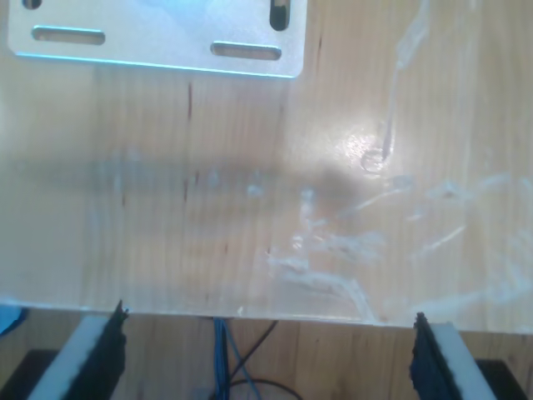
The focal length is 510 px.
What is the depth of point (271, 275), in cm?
24.0
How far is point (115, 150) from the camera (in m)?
0.231
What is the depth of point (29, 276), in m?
0.230
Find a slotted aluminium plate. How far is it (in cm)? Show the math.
Pixel: (171, 33)
Endpoints: (8, 38), (304, 38)
Size in the image = 304 - 8 = 296 px
Actual size ≈ 12.9 cm
Distance from the camera = focal length * actual size / size in the image = 510 * 12.9 / 296 = 22.2 cm
